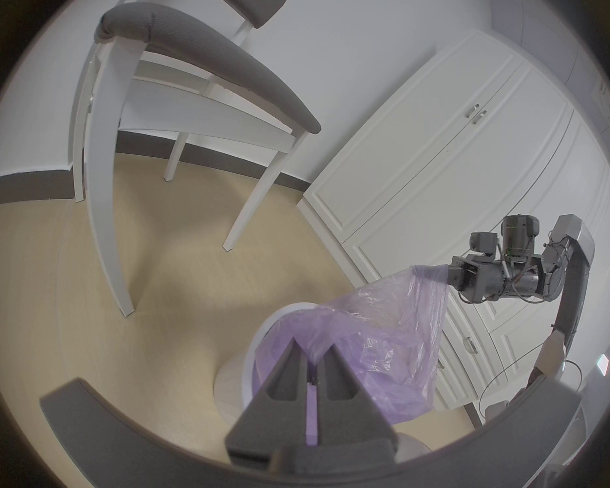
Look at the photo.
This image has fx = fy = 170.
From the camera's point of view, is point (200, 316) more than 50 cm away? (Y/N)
N
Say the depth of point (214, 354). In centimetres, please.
30
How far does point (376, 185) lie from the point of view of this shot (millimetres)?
773
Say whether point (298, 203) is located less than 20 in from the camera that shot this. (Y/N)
N
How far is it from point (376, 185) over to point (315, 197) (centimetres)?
36
